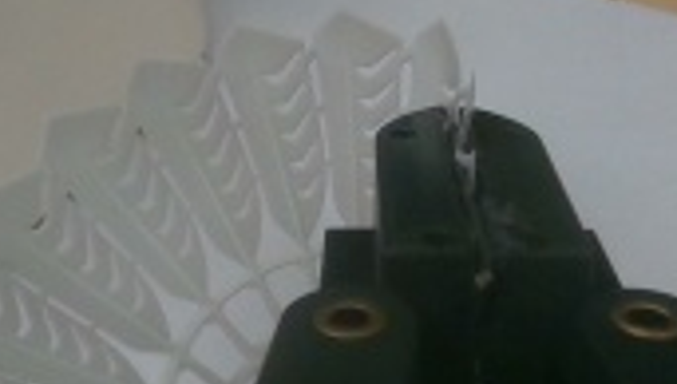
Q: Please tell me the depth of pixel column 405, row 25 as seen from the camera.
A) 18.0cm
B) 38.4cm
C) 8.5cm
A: B) 38.4cm
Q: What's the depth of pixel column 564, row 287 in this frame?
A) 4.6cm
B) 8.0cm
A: B) 8.0cm
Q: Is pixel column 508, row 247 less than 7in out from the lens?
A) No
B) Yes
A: B) Yes
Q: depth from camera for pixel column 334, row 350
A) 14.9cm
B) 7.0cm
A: B) 7.0cm
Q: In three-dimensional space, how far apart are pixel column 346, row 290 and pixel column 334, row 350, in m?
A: 0.008m
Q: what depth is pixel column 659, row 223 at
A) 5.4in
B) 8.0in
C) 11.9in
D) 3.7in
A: C) 11.9in
